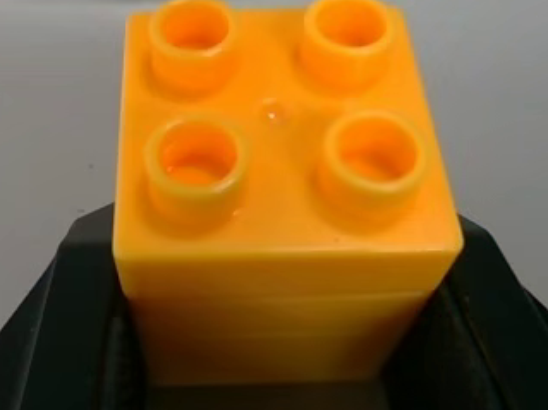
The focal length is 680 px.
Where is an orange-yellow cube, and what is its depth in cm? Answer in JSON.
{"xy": [284, 210], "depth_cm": 6.5}
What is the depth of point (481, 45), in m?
0.128
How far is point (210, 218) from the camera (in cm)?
6.3
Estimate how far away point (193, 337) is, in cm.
7.6
